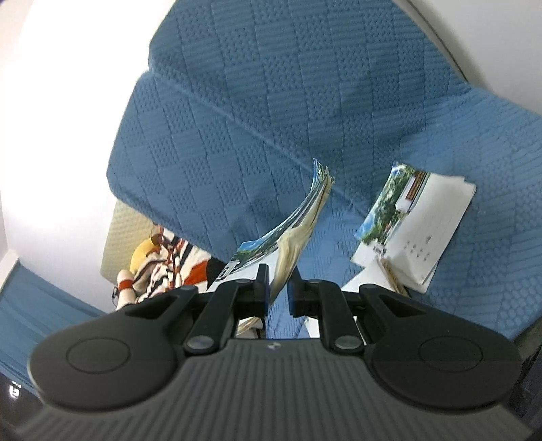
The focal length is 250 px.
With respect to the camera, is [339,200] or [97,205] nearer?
[339,200]

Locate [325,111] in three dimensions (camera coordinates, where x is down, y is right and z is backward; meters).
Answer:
(-0.166, 0.081, -0.392)

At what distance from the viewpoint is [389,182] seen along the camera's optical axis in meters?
0.445

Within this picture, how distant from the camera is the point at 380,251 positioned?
397mm

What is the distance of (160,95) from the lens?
1.309 ft

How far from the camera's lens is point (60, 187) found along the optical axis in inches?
57.29

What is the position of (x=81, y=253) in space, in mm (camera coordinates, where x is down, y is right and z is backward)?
(388, -1794, -1809)

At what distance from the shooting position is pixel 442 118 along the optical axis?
1.240ft

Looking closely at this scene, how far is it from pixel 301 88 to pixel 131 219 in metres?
1.611

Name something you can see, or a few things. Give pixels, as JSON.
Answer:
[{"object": "striped plush toy", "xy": [162, 268]}]

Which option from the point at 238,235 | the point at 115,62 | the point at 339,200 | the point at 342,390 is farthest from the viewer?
the point at 115,62

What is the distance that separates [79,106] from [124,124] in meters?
1.323

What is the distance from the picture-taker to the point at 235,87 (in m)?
0.366

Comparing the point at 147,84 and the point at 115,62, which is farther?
the point at 115,62

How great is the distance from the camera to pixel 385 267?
0.364 m

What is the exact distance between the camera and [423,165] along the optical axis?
390 millimetres

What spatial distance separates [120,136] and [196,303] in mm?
517

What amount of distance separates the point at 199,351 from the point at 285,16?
16.68 inches
